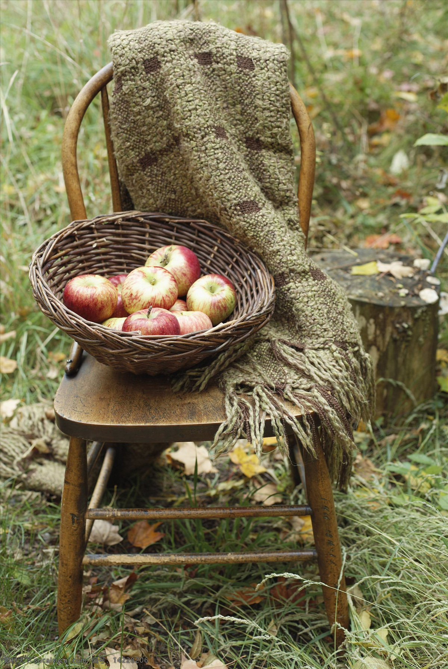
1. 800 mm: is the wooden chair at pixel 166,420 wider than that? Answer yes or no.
no
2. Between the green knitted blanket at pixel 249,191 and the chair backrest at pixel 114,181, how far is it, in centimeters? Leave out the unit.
25.1
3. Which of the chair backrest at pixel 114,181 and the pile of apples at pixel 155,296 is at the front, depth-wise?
pile of apples
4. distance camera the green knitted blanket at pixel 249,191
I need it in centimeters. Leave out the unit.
120.4
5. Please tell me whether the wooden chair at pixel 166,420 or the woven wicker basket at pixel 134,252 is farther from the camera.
woven wicker basket
